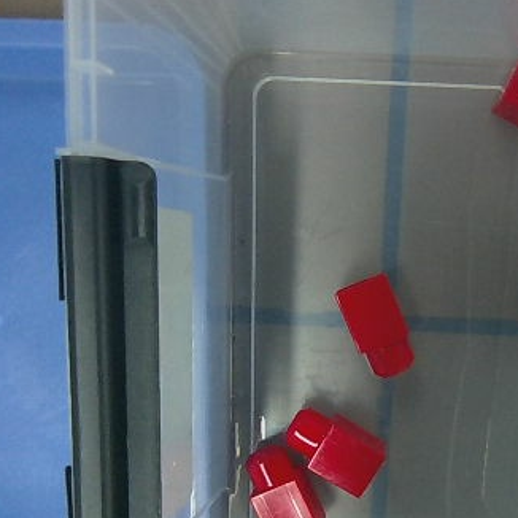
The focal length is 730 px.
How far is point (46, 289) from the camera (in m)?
0.449
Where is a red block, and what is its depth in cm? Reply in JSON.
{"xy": [344, 452], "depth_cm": 42.1}
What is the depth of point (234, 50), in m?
0.400
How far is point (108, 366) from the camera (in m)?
0.236
